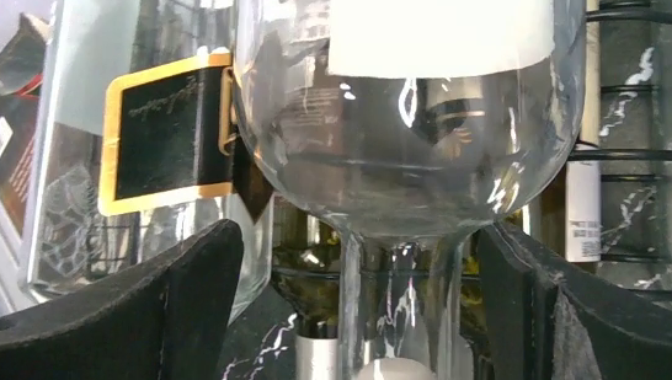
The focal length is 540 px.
How much distance lies between the black-and-gold label near (161, 133) and point (185, 303), point to point, in centimeters? Leave out the unit.
6.6
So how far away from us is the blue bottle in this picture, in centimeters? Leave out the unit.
Not in the image.
Who's closer to the camera, point (0, 174) or point (192, 306)?
point (192, 306)
